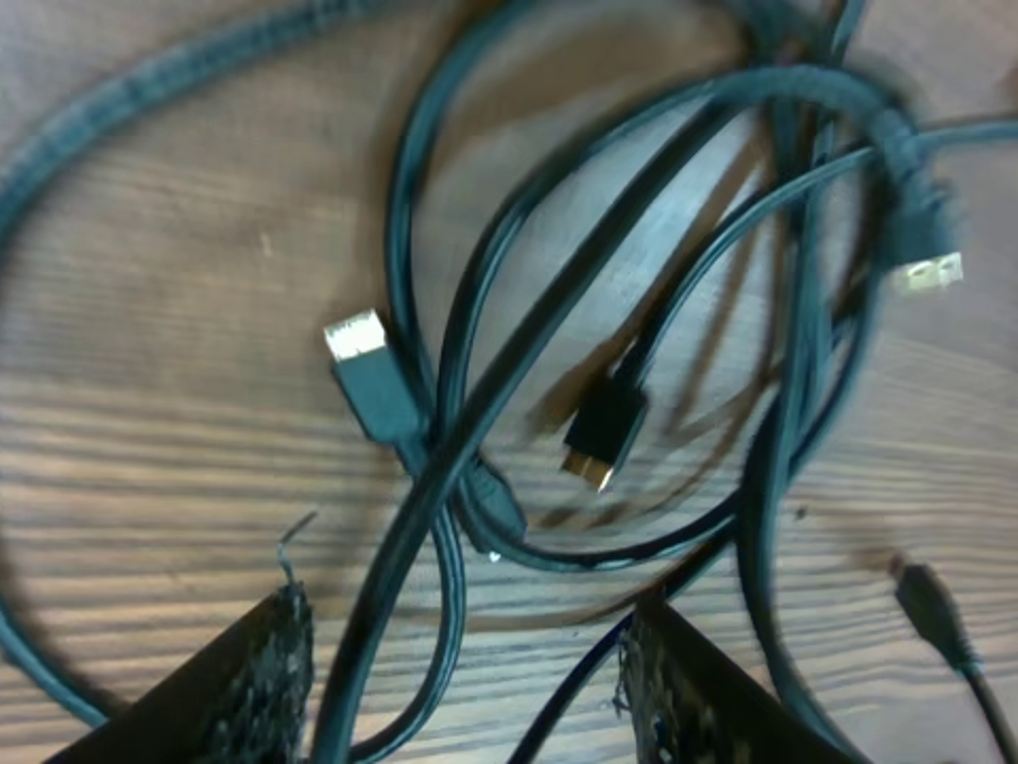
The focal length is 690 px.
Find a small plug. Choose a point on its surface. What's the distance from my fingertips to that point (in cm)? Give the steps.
Where the fingertips would meet: at (471, 627), depth ≈ 9.5 cm
Small plug: at (611, 412), depth ≈ 16.8 cm
Ahead = object depth - fingertip depth = 16.8 - 9.5 = 7.3 cm
Right of the fingertips ≈ 3.3 cm
Down from the fingertips ≈ -2.7 cm
Total distance = √(ahead² + right² + down²) = √(7.3² + 3.3² + (-2.7)²) = 8.5 cm
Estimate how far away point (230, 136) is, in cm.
11.8
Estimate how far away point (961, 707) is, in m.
0.398
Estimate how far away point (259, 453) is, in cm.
14.7
